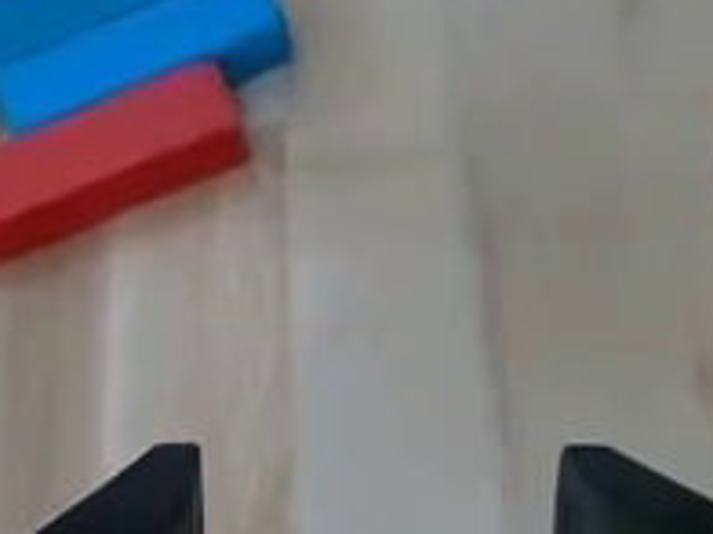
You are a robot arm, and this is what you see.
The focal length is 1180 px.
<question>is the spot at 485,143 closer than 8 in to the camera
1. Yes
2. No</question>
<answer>2</answer>
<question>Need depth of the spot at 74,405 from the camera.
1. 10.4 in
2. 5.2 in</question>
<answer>1</answer>
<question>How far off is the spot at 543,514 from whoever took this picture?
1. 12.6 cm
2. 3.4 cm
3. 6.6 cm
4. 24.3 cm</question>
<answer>4</answer>
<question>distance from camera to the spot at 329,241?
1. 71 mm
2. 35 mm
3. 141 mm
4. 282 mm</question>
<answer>4</answer>
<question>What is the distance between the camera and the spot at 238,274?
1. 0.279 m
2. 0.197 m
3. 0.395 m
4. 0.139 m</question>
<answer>1</answer>
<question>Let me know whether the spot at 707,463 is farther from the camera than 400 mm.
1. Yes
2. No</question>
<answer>2</answer>
